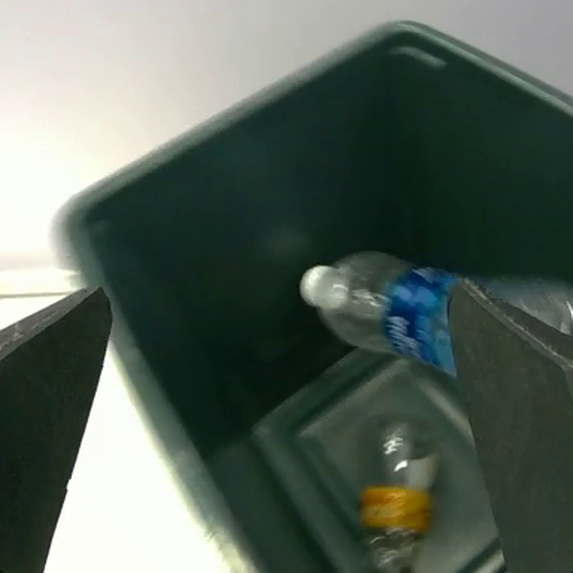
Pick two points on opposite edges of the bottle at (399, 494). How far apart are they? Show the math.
Real size ≈ 5.7 cm
Edges: (363, 493), (429, 495)
Size in pixels = √((429 − 363)² + (495 − 493)²) = 66 px
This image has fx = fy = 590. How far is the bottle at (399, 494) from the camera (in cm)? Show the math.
Depth = focal length × real size / size in pixels = 590 × 5.7 / 66 = 51.0 cm
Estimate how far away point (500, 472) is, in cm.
11.2
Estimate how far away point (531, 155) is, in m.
0.36
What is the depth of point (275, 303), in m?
0.49
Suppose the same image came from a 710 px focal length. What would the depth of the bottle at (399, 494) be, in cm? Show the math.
Depth = focal length × real size / size in pixels = 710 × 5.7 / 66 = 61.3 cm
